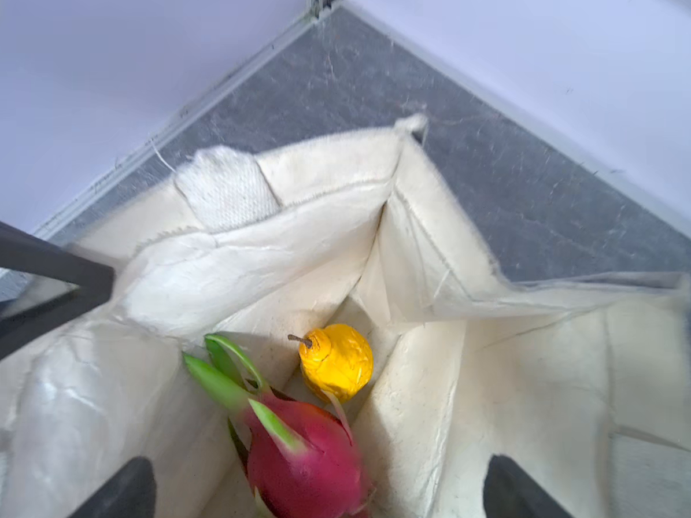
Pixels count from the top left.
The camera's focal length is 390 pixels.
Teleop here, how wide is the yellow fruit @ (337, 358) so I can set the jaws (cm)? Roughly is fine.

7 cm

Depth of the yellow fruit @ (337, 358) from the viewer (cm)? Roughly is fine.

The yellow fruit @ (337, 358) sits about 34 cm away.

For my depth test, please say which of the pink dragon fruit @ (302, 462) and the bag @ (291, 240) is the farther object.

The pink dragon fruit is deeper.

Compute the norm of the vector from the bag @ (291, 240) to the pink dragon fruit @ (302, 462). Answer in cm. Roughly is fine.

Around 16 cm, point to point.

